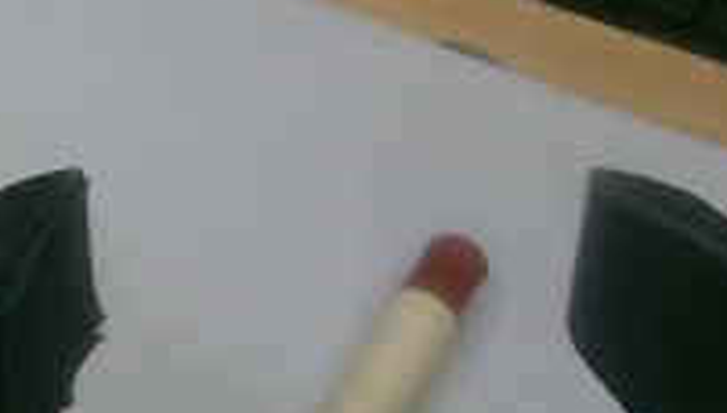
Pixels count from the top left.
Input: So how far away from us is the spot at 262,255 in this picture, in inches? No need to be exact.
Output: About 11 in
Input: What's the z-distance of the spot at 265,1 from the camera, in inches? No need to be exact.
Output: About 15 in
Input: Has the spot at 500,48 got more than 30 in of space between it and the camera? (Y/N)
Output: N
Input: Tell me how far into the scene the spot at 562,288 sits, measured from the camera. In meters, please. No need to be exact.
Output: About 0.28 m
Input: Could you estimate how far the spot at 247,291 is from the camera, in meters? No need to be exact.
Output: About 0.26 m
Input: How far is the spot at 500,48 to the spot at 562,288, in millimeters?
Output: About 164 mm
